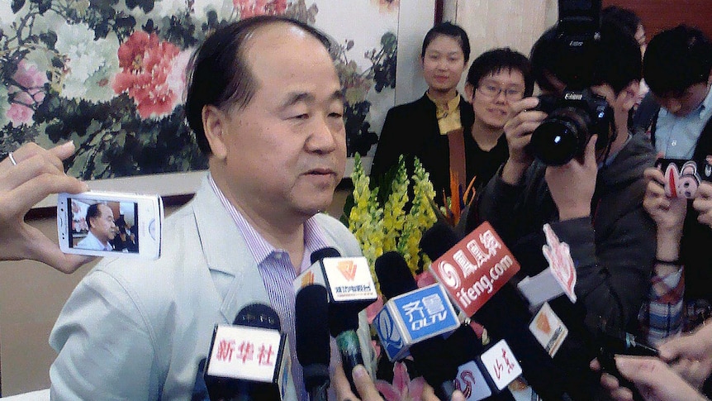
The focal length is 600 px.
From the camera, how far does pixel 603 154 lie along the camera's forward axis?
114cm

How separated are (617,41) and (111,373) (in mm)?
1009

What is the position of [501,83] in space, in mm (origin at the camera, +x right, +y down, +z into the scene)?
(574, -462, 2373)

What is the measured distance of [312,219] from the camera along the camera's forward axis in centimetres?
98

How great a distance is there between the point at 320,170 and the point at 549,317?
336 mm

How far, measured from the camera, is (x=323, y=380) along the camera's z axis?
57 centimetres

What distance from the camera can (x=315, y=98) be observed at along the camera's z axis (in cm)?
79

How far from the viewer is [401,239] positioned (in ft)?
3.55

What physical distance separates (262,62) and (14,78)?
4.68 feet

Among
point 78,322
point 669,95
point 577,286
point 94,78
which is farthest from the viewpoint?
point 94,78

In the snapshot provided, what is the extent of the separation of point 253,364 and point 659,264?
85cm

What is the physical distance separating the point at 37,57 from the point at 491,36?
2.07 meters

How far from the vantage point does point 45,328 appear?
211 cm

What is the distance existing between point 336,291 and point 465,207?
0.74 meters

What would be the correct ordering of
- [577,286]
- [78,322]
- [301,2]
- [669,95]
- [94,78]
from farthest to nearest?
[301,2] → [94,78] → [669,95] → [577,286] → [78,322]

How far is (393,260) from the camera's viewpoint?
69 cm

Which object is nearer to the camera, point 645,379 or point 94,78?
point 645,379

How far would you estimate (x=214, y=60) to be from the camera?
2.80ft

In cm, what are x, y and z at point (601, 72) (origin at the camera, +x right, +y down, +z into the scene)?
(45, -24, 111)

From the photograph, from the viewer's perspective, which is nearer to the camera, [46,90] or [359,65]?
[46,90]

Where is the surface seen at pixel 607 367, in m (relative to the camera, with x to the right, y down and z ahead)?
(0.32, 0.21, 0.77)

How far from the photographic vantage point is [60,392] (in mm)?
712

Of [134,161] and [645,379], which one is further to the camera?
[134,161]
